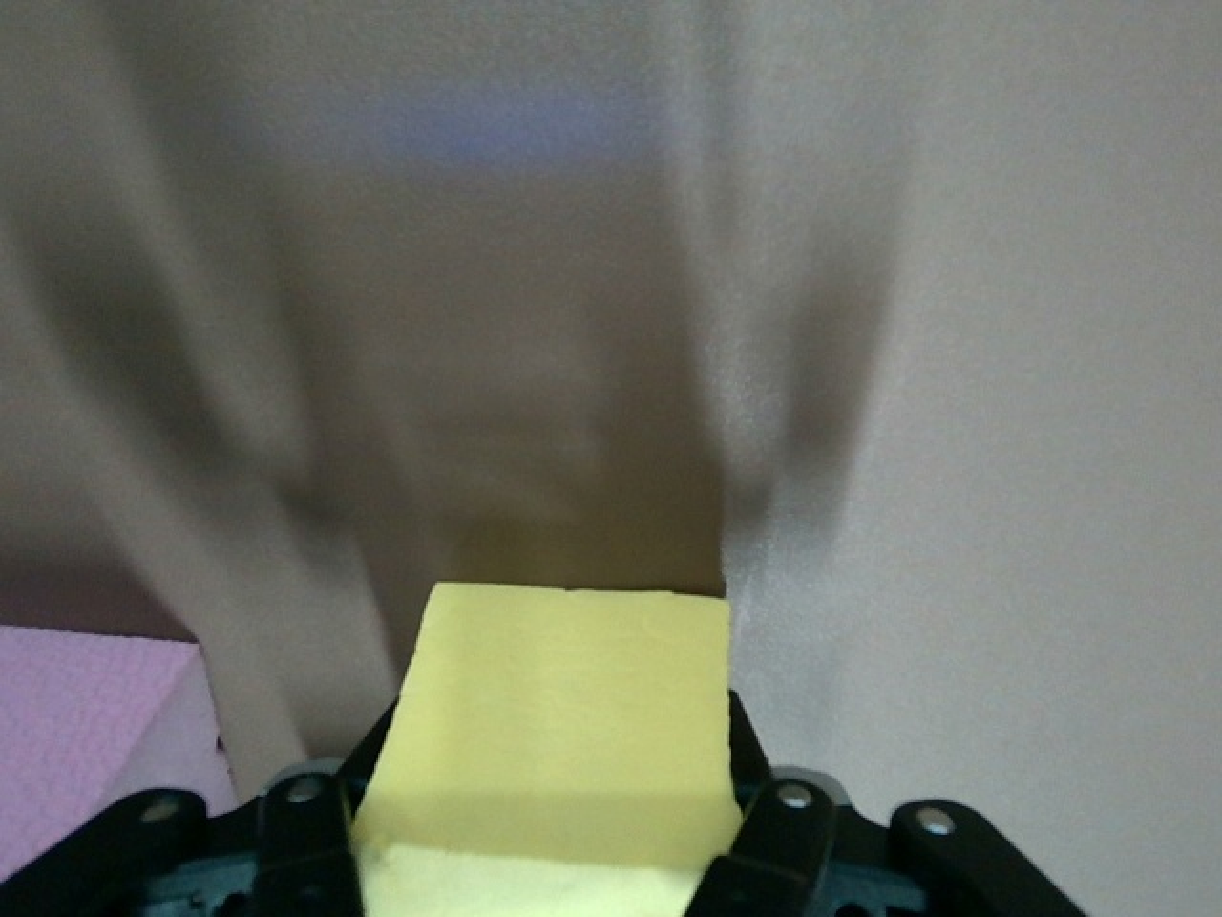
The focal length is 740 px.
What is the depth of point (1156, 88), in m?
0.107
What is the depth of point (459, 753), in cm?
11.9
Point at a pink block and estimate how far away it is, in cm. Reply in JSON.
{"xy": [96, 734], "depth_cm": 14.5}
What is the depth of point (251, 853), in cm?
10.4
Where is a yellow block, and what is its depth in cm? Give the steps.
Location: (564, 726)
Endpoints: (380, 749), (730, 749)
Apparent size = 730 - 380 = 350 px
Actual size: about 5.7 cm
Depth = focal length * actual size / apparent size = 740 * 5.7 / 350 = 12.1 cm
